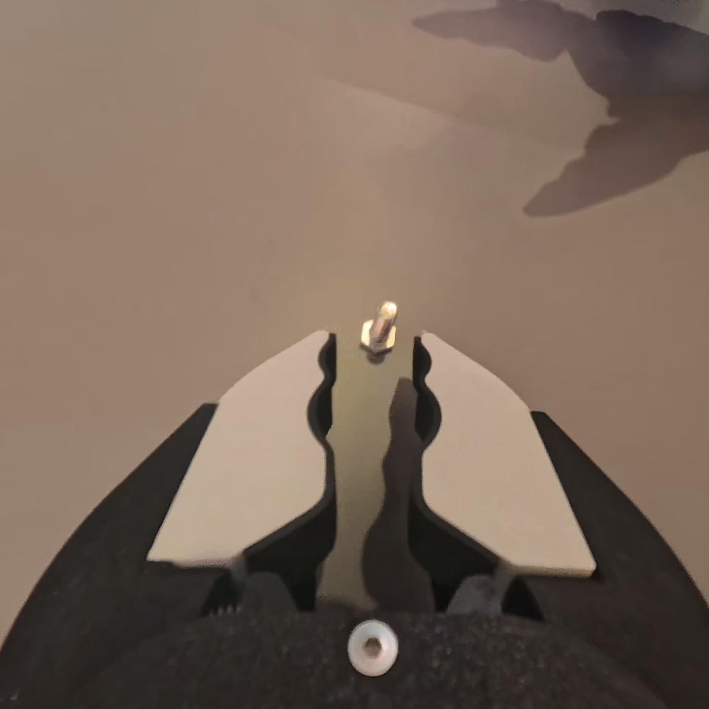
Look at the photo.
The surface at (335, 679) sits 4.6 cm from the camera.
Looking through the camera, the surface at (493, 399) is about 9.5 cm away.
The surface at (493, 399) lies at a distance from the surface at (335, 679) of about 6.7 cm.
